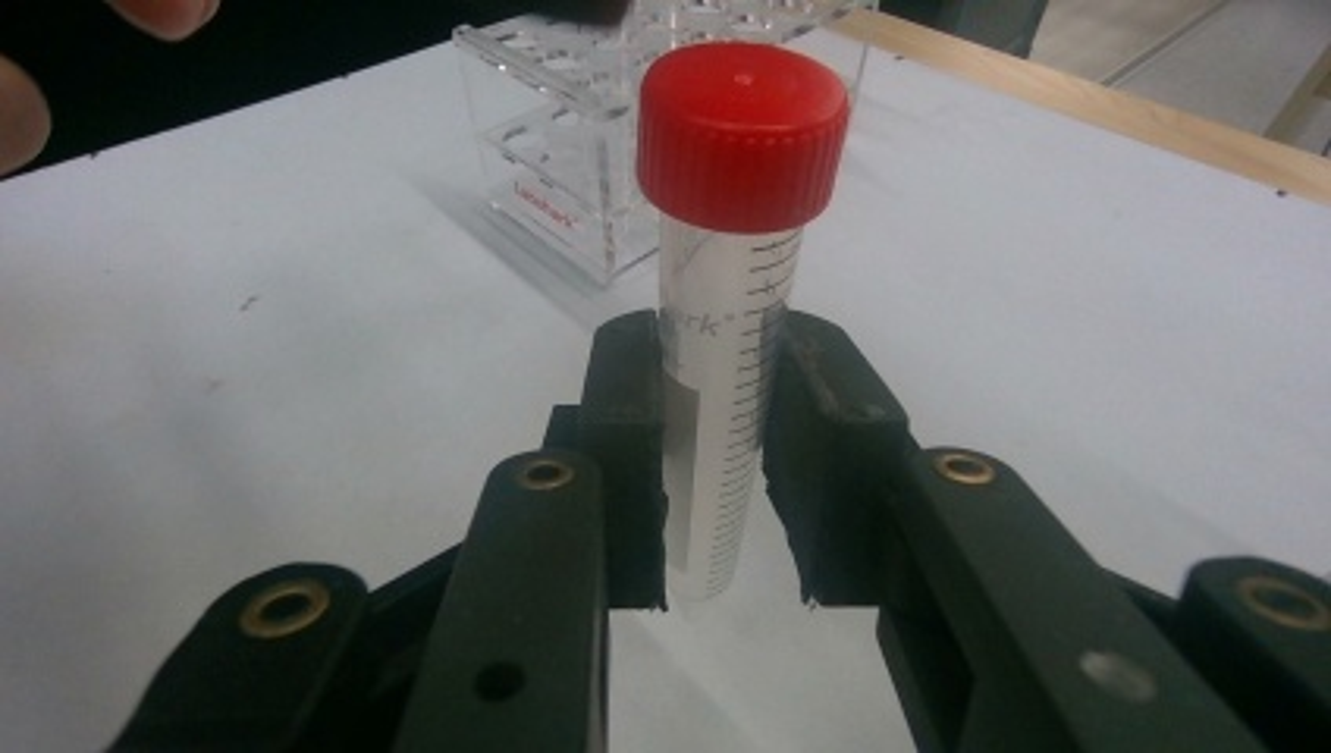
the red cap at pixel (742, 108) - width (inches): 0.8
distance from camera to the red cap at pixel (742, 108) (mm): 63
